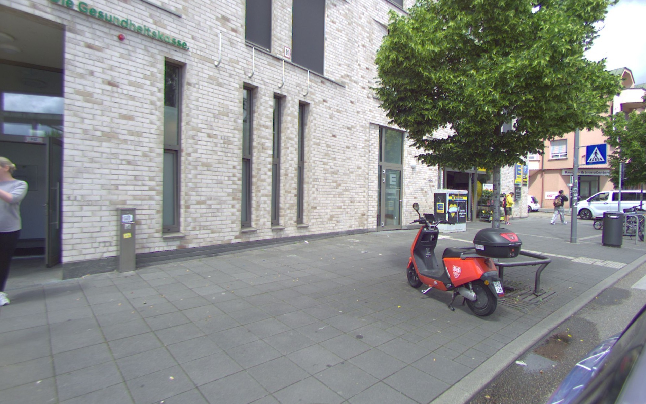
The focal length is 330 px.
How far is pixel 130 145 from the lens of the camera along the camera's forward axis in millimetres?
5801

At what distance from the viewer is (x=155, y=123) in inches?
240

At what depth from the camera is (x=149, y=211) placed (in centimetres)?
608

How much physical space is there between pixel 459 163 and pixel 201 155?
487cm

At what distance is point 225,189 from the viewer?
7234mm

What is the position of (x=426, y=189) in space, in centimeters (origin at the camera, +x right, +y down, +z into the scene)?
(442, -34, 1366)

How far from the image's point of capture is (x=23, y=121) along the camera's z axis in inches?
349

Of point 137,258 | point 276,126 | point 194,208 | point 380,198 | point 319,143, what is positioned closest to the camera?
point 137,258

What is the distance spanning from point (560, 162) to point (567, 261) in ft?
93.5

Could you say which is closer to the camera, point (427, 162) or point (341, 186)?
point (427, 162)

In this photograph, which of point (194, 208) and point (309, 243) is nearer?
point (194, 208)

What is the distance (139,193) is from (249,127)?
299cm

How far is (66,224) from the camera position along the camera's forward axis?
5160 millimetres

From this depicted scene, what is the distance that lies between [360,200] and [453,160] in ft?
19.0

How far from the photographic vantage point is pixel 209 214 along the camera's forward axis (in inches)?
274

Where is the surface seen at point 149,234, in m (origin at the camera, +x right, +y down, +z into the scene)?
(-3.08, 0.63, 6.07)

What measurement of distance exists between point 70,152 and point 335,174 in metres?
6.58

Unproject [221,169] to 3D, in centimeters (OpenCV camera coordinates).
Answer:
(-208, -58, 715)

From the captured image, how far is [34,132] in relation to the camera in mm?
6937

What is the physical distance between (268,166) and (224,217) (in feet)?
5.44

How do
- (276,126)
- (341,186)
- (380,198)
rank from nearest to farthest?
(276,126), (341,186), (380,198)

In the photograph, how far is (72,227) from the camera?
5.22m
